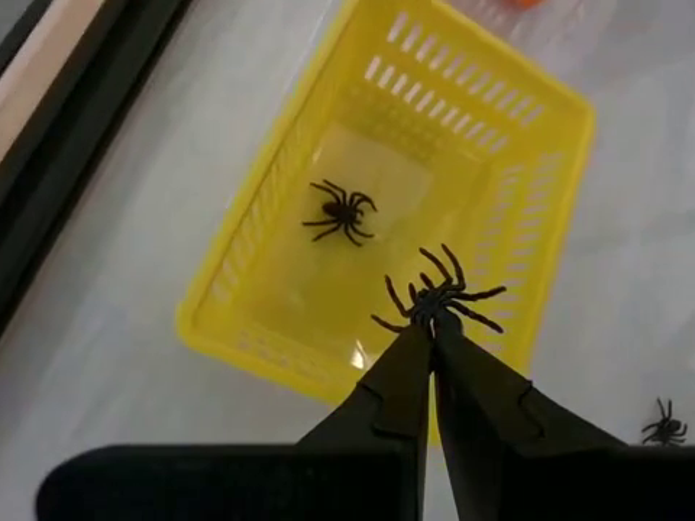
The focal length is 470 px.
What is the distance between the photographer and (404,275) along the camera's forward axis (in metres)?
0.21

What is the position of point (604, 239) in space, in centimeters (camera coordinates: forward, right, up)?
(25.3, 14.6, 1.2)

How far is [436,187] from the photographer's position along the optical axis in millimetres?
223

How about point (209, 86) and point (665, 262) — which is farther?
point (665, 262)

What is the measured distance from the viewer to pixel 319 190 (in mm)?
207

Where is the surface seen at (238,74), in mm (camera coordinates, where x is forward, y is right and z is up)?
(210, -47, 81)

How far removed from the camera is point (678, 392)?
25.0 centimetres

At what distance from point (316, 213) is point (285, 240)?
1.8cm

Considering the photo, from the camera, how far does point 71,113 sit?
0.18 meters

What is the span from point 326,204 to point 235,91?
6.3cm

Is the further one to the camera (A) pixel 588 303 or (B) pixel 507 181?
(A) pixel 588 303

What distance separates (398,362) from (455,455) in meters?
0.02

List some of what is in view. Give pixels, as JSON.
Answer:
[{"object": "black spider", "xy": [440, 298]}]

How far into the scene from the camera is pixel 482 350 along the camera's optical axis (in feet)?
0.29

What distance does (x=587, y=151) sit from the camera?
186 mm

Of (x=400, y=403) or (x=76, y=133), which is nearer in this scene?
(x=400, y=403)

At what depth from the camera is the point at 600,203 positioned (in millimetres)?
256

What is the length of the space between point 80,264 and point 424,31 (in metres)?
0.16
